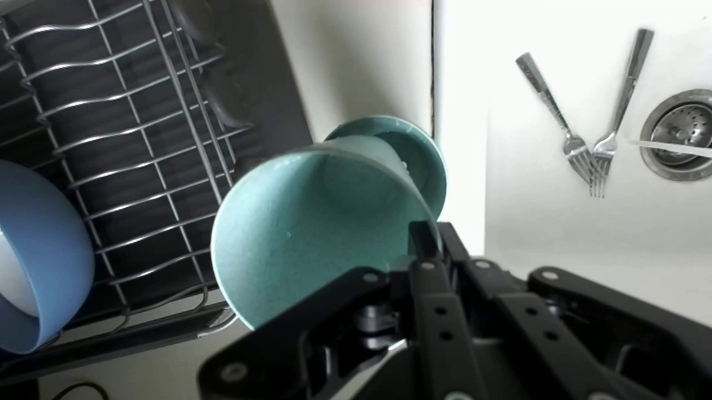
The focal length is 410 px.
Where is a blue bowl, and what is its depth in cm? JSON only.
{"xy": [45, 236], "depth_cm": 30.8}
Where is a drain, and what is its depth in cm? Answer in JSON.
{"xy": [678, 124], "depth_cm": 51.3}
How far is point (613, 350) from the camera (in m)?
0.106
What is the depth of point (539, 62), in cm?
50.6
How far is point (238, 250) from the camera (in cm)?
16.9
